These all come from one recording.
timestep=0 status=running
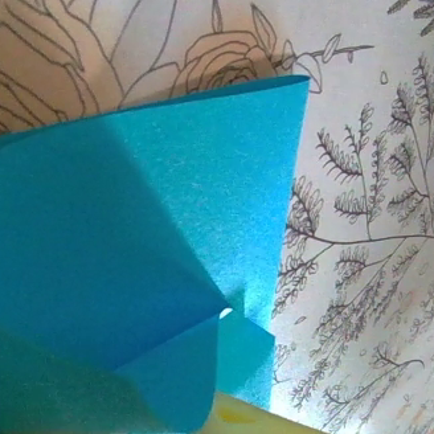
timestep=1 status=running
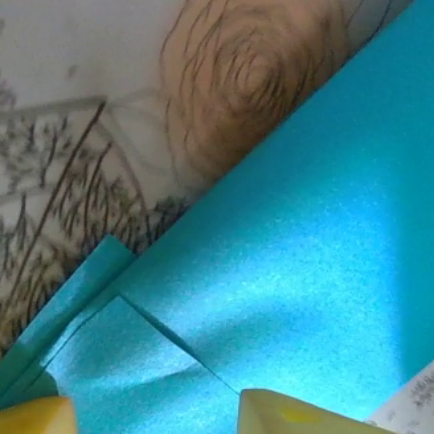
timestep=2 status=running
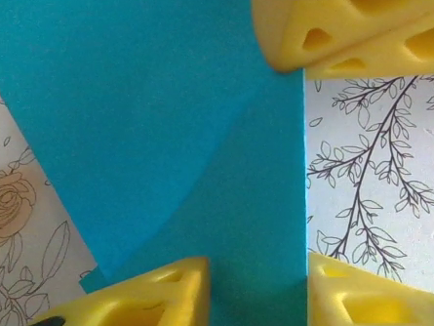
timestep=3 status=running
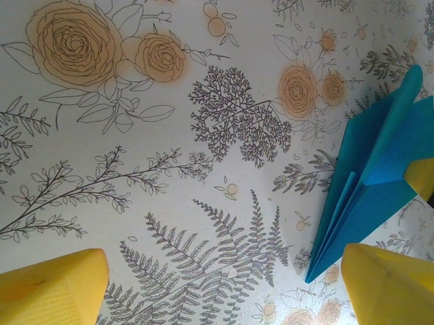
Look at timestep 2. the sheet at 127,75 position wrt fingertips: 4 cm left, 4 cm up and 4 cm forward.
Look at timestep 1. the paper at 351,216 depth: 10 cm.
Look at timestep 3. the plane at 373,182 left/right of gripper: Right.
